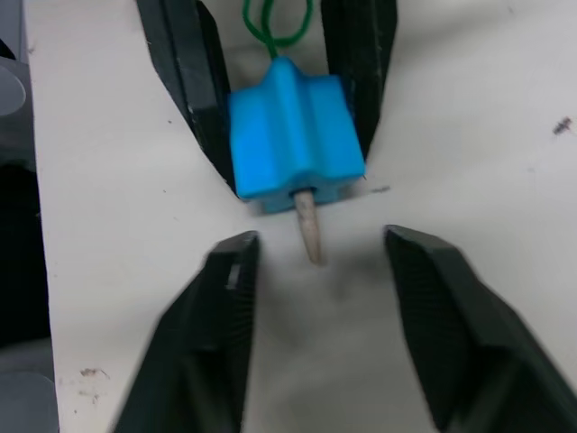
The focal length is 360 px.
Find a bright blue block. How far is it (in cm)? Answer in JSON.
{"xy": [293, 134], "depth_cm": 8.1}
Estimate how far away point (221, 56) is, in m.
0.096
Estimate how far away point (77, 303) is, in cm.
9.7
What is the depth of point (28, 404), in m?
0.199
